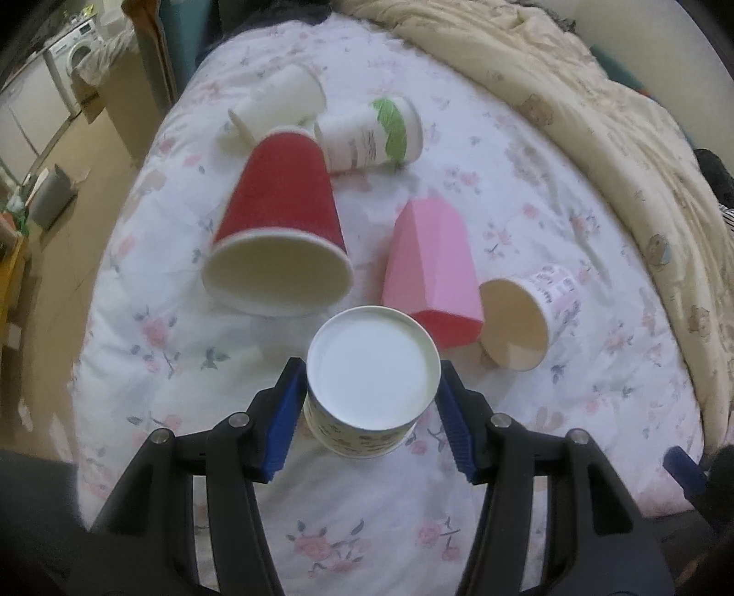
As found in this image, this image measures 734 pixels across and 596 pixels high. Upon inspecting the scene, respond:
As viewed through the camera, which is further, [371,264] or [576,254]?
[576,254]

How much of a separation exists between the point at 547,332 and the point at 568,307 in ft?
0.134

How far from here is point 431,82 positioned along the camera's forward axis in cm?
35.1

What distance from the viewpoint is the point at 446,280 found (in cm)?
15.6

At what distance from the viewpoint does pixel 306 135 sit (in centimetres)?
19.0

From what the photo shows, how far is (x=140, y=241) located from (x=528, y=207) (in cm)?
39.1

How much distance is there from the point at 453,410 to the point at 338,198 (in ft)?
0.650

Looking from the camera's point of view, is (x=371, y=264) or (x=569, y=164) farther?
(x=569, y=164)

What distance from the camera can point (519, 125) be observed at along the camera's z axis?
335mm

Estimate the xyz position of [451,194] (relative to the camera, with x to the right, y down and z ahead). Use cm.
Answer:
(8.3, -10.1, 26.4)

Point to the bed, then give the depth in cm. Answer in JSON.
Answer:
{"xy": [528, 193], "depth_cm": 29.0}

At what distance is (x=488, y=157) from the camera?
30.2 centimetres

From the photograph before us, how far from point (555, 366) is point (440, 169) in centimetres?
23.0

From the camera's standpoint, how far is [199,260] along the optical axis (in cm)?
19.1

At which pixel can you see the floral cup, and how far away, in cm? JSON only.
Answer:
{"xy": [369, 383], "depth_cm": 10.0}

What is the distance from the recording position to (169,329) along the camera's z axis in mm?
170

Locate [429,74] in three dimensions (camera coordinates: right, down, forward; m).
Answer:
(0.103, -0.370, 0.362)

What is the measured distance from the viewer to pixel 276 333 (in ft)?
0.603

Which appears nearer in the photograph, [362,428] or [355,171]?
[362,428]
